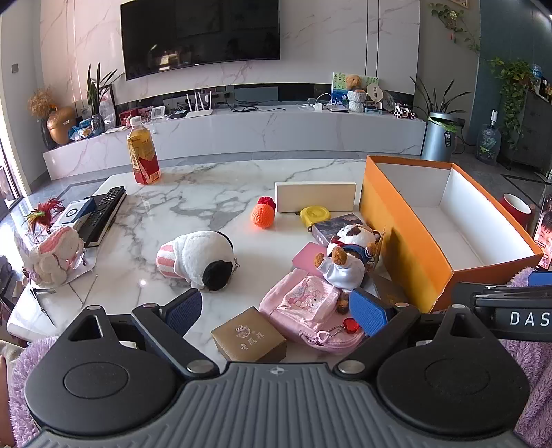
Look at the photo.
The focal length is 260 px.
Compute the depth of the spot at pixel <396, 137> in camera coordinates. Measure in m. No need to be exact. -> ~1.76 metres
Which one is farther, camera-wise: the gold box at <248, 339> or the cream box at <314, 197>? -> The cream box
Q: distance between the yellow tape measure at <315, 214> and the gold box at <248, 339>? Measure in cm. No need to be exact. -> ~27 centimetres
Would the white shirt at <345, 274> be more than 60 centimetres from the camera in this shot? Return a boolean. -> False
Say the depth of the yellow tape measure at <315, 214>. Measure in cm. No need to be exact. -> ~45 centimetres
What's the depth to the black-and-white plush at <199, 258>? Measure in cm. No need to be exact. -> ~31 centimetres
